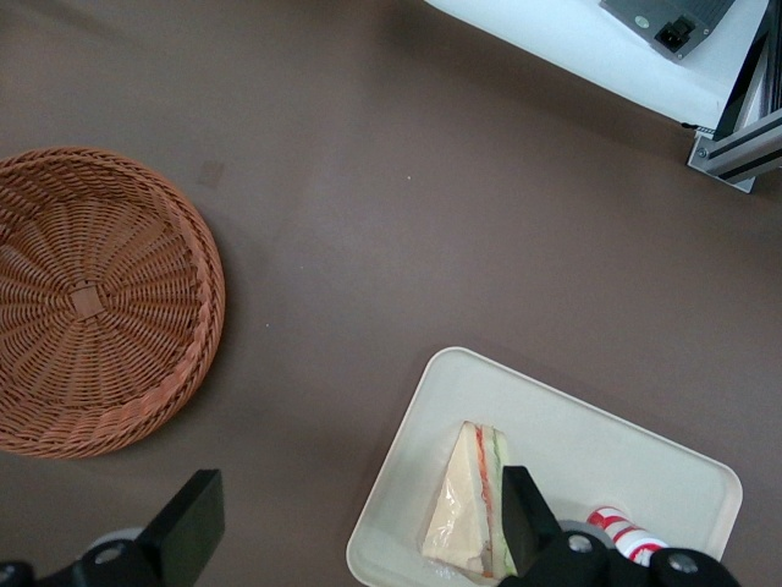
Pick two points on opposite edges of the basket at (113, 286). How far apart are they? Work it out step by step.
Real span ≈ 27.9 cm
Opposite edges: (112, 154), (112, 450)
Span in pixels = 450 − 154 = 296 px
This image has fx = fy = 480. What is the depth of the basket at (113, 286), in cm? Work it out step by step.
Depth = focal length × real span / span in pixels = 480 × 27.9 / 296 = 45.2 cm
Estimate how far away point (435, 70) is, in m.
0.534
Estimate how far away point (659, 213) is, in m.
0.540
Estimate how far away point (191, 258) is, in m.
0.492
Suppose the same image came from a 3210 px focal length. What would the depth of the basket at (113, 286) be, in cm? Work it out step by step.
Depth = focal length × real span / span in pixels = 3210 × 27.9 / 296 = 302.6 cm
